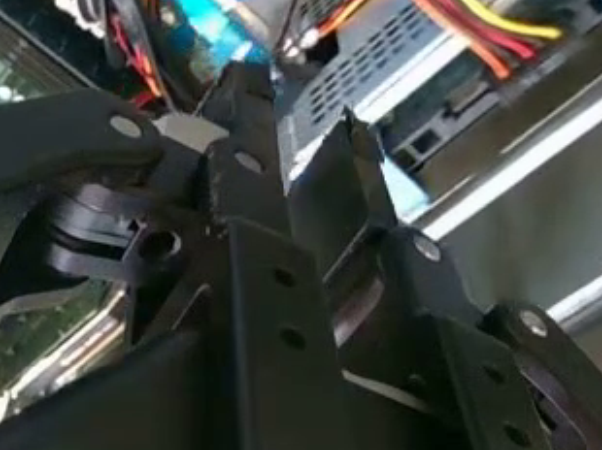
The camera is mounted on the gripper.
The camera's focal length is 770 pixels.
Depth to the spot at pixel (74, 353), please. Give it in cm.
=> The spot at pixel (74, 353) is at a depth of 34.9 cm.
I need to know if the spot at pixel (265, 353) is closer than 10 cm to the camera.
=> yes
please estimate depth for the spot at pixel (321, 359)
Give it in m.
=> The spot at pixel (321, 359) lies at roughly 0.081 m from the camera.
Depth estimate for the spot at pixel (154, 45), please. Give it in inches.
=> The spot at pixel (154, 45) appears at a camera distance of 10.8 in.
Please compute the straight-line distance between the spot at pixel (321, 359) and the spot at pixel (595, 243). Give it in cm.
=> A string stretched from the spot at pixel (321, 359) to the spot at pixel (595, 243) would measure 21.1 cm.
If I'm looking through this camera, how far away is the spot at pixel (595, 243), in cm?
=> The range from the camera to the spot at pixel (595, 243) is 26.9 cm.
